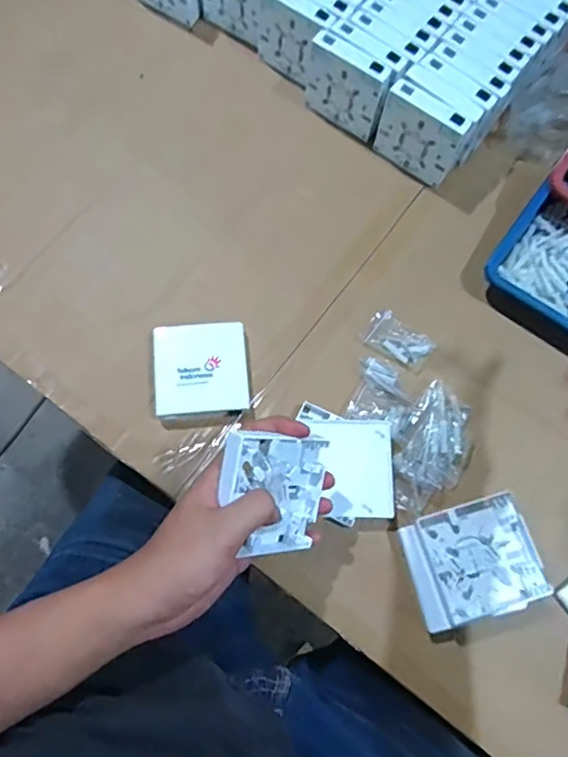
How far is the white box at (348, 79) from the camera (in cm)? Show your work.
Endpoints: (307, 62), (382, 105)
Physical span ≈ 9.2 cm
Span in the image = √((382 − 307)² + (105 − 62)²) = 86 px
Focal length ≈ 560 px
Distance from the camera = focal length × physical span / span in the image = 560 × 9.2 / 86 = 59.9 cm
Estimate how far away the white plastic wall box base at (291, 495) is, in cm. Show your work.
Endpoints: (260, 431), (260, 557)
Physical span ≈ 9.0 cm
Span in the image = 557 − 431 = 126 px
Distance from the camera = focal length × physical span / span in the image = 560 × 9.0 / 126 = 40.0 cm
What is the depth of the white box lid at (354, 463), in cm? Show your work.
Endpoints: (349, 419), (349, 518)
Physical span ≈ 8.8 cm
Span in the image = 518 − 419 = 99 px
Distance from the camera = focal length × physical span / span in the image = 560 × 8.8 / 99 = 49.8 cm
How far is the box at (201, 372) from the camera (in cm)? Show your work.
Endpoints: (200, 323), (200, 419)
Physical span ≈ 9.0 cm
Span in the image = 419 − 323 = 96 px
Distance from the camera = focal length × physical span / span in the image = 560 × 9.0 / 96 = 52.5 cm
